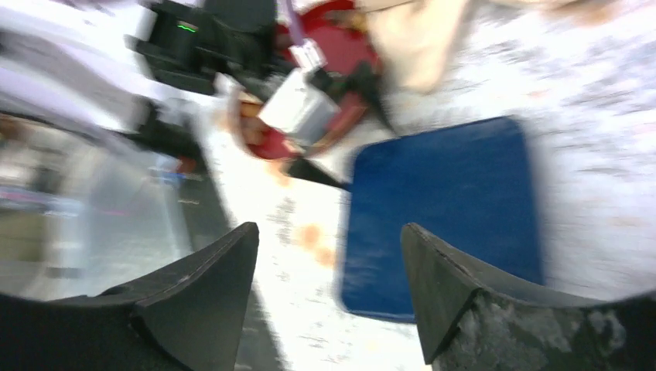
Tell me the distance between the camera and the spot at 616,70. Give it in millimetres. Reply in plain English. From where the picture was taken, the spot at 616,70 is about 328 millimeters away.
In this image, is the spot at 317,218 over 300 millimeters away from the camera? yes
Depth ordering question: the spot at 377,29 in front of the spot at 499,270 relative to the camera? no
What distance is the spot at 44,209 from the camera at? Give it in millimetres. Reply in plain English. The spot at 44,209 appears at a camera distance of 948 millimeters.
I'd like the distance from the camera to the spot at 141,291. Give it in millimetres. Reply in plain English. The spot at 141,291 lies at roughly 73 millimeters from the camera.
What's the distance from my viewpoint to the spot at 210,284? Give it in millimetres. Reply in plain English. From the viewpoint of this photo, the spot at 210,284 is 99 millimeters away.
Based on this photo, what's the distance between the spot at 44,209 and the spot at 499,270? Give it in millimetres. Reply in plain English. The distance from the spot at 44,209 to the spot at 499,270 is 1221 millimeters.
